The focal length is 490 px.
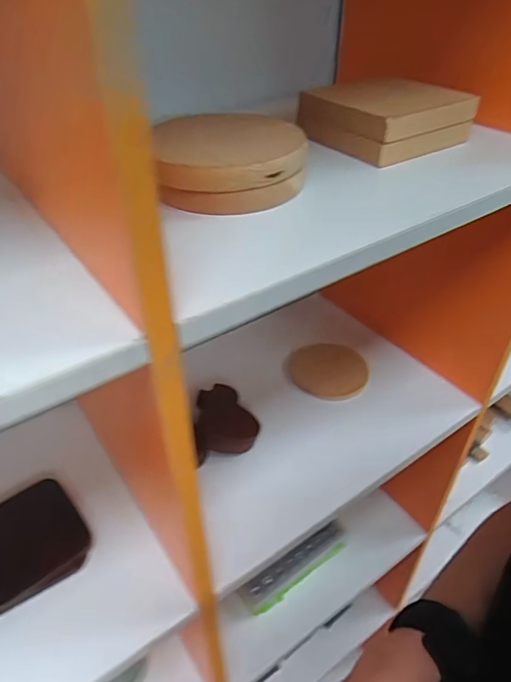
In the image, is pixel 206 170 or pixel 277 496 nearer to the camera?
pixel 206 170

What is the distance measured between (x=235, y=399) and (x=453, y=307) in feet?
0.869

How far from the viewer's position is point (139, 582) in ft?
1.429

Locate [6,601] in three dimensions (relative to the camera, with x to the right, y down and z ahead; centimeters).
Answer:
(-21.4, 22.3, 41.8)

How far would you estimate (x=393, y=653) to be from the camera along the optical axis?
0.314 meters

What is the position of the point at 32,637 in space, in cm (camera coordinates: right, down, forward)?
(-18.4, 24.5, 40.4)

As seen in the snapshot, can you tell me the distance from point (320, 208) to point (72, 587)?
0.390 meters

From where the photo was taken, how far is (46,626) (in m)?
0.410

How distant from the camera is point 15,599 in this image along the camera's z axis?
1.382 feet

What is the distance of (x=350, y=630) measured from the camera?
0.953m

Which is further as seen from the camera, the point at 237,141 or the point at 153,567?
the point at 153,567

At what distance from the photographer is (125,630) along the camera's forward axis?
1.344 feet

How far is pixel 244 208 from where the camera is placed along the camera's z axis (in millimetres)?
325

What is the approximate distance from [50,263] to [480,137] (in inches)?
14.67

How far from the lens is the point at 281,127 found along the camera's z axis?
1.187ft

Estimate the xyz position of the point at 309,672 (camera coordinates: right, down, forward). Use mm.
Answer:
(101, 615, 913)

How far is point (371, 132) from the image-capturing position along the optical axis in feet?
1.246

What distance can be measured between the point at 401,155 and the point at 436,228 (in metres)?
0.067

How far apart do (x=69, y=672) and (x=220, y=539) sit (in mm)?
177

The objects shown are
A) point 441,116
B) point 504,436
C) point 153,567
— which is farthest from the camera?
point 504,436

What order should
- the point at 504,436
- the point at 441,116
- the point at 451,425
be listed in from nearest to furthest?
the point at 441,116 < the point at 451,425 < the point at 504,436

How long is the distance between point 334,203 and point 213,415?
27.1 centimetres

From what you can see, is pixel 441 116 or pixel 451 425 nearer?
pixel 441 116
